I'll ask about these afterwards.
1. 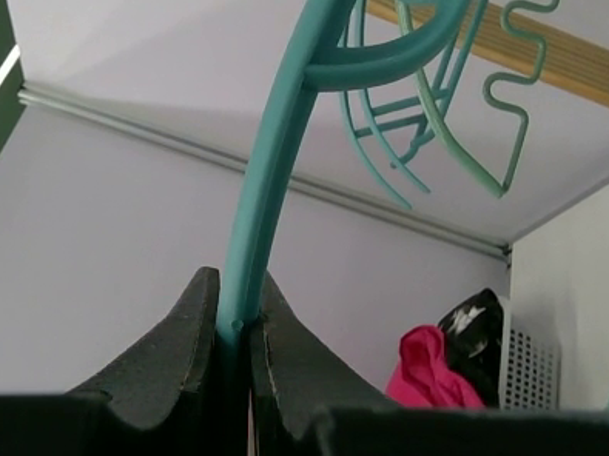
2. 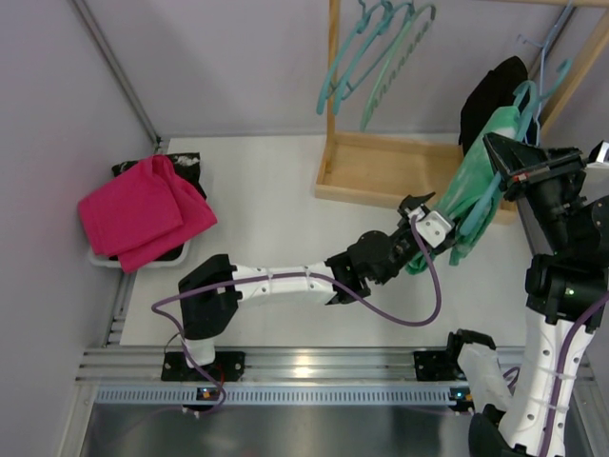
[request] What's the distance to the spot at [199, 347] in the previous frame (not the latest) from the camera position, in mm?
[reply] 91 mm
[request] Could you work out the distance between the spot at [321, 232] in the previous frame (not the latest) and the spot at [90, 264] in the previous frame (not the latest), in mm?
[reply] 411 mm
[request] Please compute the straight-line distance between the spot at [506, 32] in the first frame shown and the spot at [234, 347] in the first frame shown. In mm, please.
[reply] 502 mm
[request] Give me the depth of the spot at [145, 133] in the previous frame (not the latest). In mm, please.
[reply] 1064 mm
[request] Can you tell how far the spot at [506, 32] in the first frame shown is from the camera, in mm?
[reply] 522 mm
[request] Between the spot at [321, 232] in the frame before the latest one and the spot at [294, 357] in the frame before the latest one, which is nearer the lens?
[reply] the spot at [294, 357] in the frame before the latest one
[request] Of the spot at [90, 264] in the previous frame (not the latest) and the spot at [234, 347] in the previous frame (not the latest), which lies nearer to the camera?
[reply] the spot at [234, 347] in the previous frame (not the latest)
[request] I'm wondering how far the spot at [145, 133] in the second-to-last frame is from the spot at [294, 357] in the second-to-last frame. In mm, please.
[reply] 1033 mm
